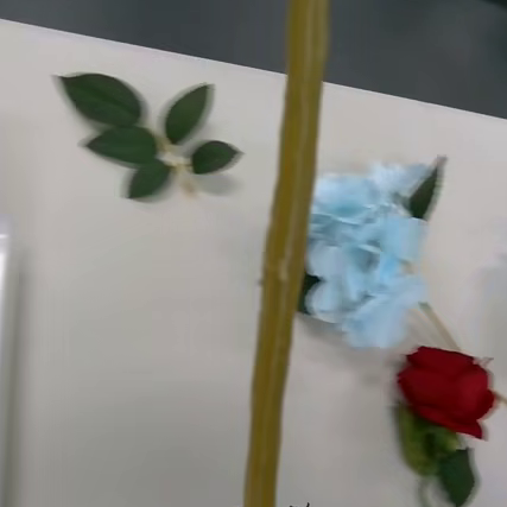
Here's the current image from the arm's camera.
### How wide must the gripper open to fit around the dark leaf at [208, 156]?
0.024 meters

### Checking: how far is the dark leaf at [208, 156] from my camera right now?
0.385 meters

### How long is the dark leaf at [208, 156], measured along its longest visible side?
0.036 meters

